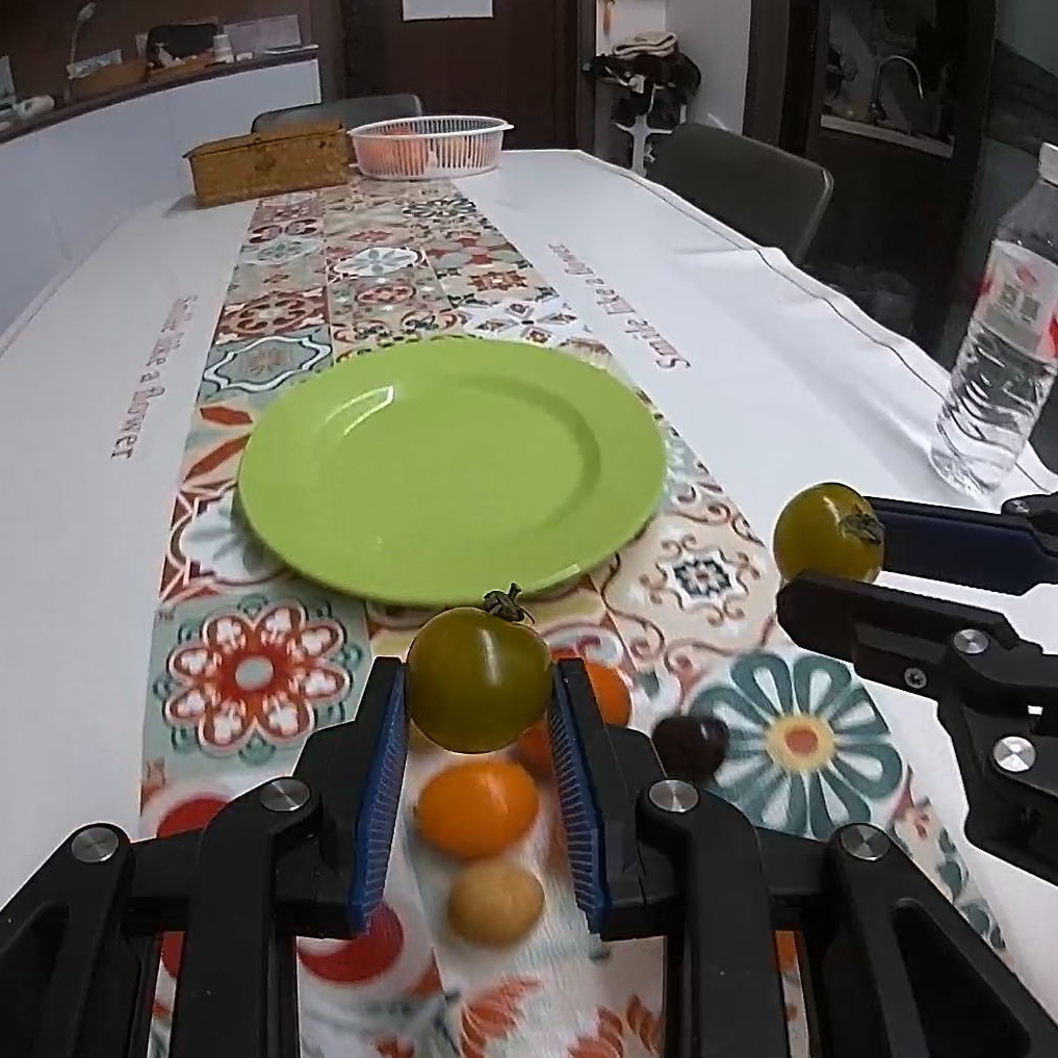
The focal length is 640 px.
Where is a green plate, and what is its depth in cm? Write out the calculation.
Position in the image: (446, 470)
Endpoints: (240, 503), (661, 438)
Size in the image = √((661 − 240)² + (503 − 438)²) = 426 px
Real size ≈ 21.3 cm
Distance from the camera = focal length × real size ÷ size in the image = 640 × 21.3 ÷ 426 = 32.0 cm
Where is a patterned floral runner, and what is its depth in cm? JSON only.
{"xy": [435, 1043], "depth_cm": 14.0}
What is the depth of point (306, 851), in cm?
7.1
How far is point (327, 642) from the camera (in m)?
0.257
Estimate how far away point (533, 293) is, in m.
0.519
